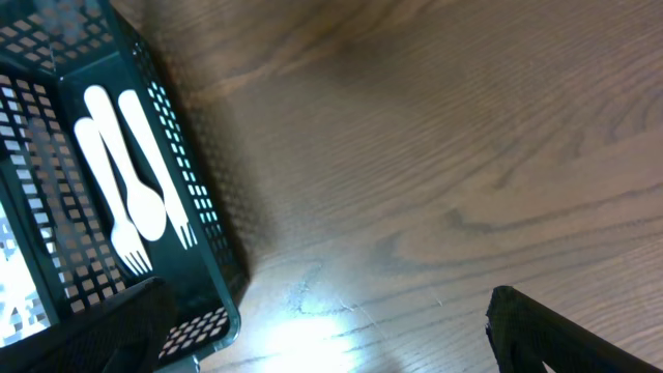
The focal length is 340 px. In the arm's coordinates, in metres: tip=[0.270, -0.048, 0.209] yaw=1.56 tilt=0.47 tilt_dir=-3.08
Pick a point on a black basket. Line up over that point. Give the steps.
Black basket: pixel (73, 47)
Going straight down, the gripper lands at: (338, 232)
Gap right in the image ~ -0.239 m
Gap up in the image ~ 0.165 m
Image right, in the arm's axes = (cos(yaw), sin(yaw)) = (cos(1.56), sin(1.56)) = (0.011, 1.000)
Image up, in the arm's axes = (-sin(yaw), cos(yaw)) = (-1.000, 0.011)
Move = gap right * image right + gap up * image up = -0.239 * (0.011, 1.000) + 0.165 * (-1.000, 0.011) = (-0.168, -0.237) m
Goal = tip + move = (0.270, -0.048) + (-0.168, -0.237) = (0.102, -0.285) m
Distance to move = sqrt((-0.168)**2 + (-0.237)**2) = 0.291 m
Lined up before moving (within 0.02 m)? 0.291 >= 0.02, so no
